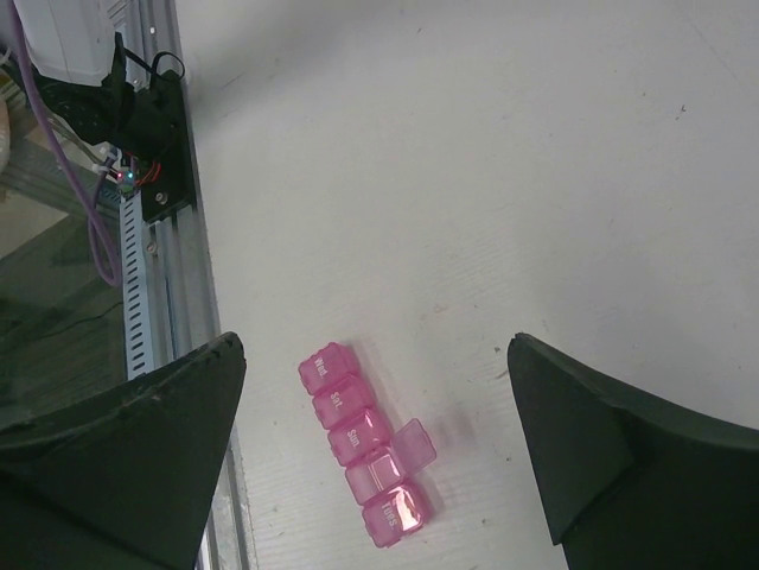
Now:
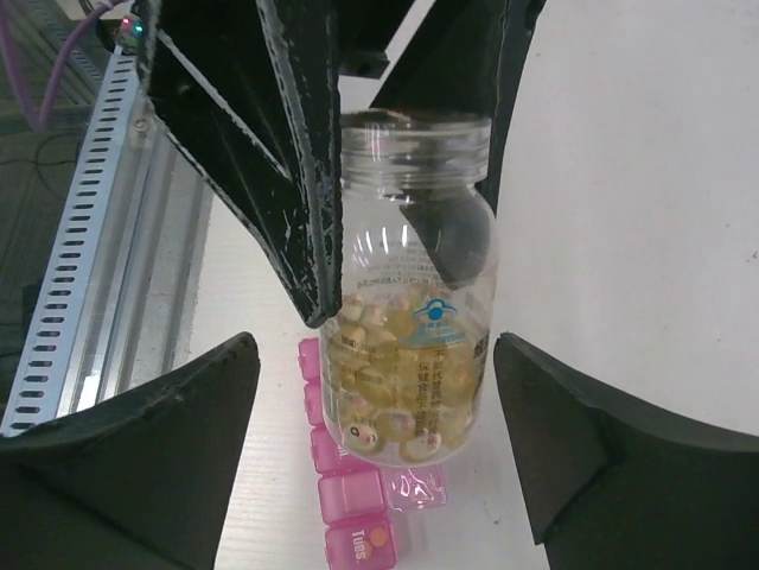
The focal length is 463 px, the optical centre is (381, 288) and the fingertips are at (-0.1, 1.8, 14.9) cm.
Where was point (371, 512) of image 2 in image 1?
[395, 485]
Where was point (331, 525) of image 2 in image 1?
[365, 505]
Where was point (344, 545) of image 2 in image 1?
[380, 518]
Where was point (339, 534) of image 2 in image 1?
[374, 510]
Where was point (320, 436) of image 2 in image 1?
[338, 436]
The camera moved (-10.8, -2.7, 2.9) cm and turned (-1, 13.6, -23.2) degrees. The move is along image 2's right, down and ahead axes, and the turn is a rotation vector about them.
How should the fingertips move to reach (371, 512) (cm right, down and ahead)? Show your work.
Match in image 1: (395, 485)
Lens distortion: small
Without the rotation = (395, 485) rotated by (1, -13.6, 23.2) degrees = (206, 450)
Disparity in x = 206 - 371 = -165 px
Pixels from centre = 206 - 381 = -175 px
Depth = (focal length * move right - pixels from centre * move ahead) / disparity = (463 * (-10.8) - (-175) * 2.9) / (-165) = (-5000.4 - (-507.5)) / (-165) = -4492.9 / (-165) = 27.2 cm
Right of the camera = (x - centre x) * depth / focal length = (371 - 381) * 27.2 / 463 = -0.6 cm
Down from the camera = (y - centre y) * depth / focal length = (512 - 288) * 27.2 / 463 = 13.2 cm
From the fingertips = (right, down, depth) - fingertips = (-0.6, 13.2, 27.2) - (-0.1, 1.8, 14.9) = (-0.5, 11.4, 12.3) cm
Between the fingers? no
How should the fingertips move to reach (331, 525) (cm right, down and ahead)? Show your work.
Match in image 1: (365, 505)
Lens distortion: small
Without the rotation = (365, 505) rotated by (1, -13.6, 23.2) degrees = (167, 460)
Disparity in x = 167 - 331 = -164 px
Pixels from centre = 167 - 381 = -214 px
Depth = (focal length * move right - pixels from centre * move ahead) / disparity = (463 * (-10.8) - (-214) * 2.9) / (-164) = (-5000.4 - (-620.6)) / (-164) = -4379.8 / (-164) = 26.7 cm
Right of the camera = (x - centre x) * depth / focal length = (331 - 381) * 26.7 / 463 = -2.9 cm
Down from the camera = (y - centre y) * depth / focal length = (525 - 288) * 26.7 / 463 = 13.7 cm
From the fingertips = (right, down, depth) - fingertips = (-2.9, 13.7, 26.7) - (-0.1, 1.8, 14.9) = (-2.8, 11.9, 11.8) cm
Between the fingers? no
